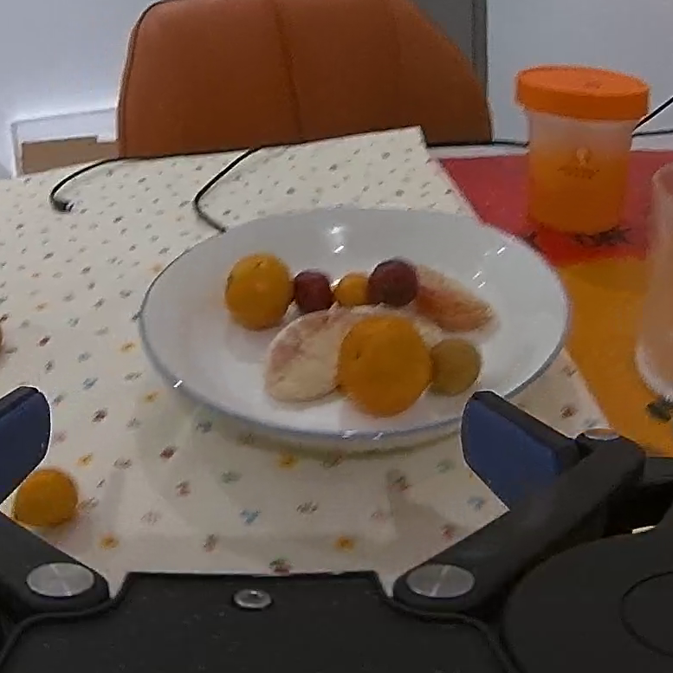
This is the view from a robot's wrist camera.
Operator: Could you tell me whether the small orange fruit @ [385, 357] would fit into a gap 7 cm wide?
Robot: yes
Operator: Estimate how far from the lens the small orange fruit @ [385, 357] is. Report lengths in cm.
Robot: 25.4 cm
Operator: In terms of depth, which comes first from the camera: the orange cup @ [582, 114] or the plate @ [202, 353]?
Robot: the plate
